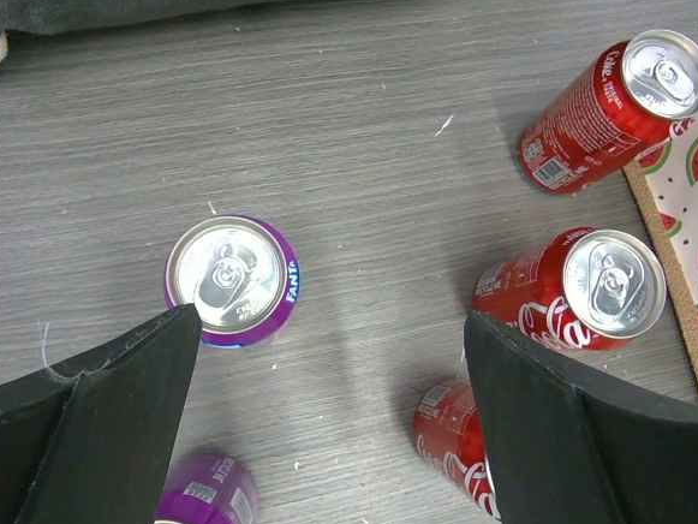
The surface at (543, 305) appears at a camera distance of 239 mm.
The purple can seen at (232, 280) appears at a camera distance of 210 mm.
The surface at (88, 299) appears at a camera distance of 309 mm.
